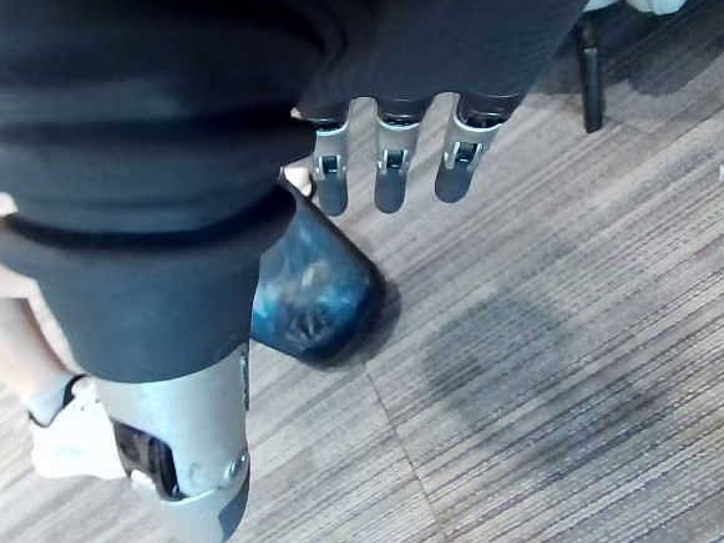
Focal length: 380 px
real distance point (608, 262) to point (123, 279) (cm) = 46
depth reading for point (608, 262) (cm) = 41
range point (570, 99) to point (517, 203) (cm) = 20
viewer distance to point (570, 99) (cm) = 57
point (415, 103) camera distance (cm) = 13
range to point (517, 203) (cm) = 51
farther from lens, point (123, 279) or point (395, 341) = point (395, 341)
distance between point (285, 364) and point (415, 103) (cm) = 46
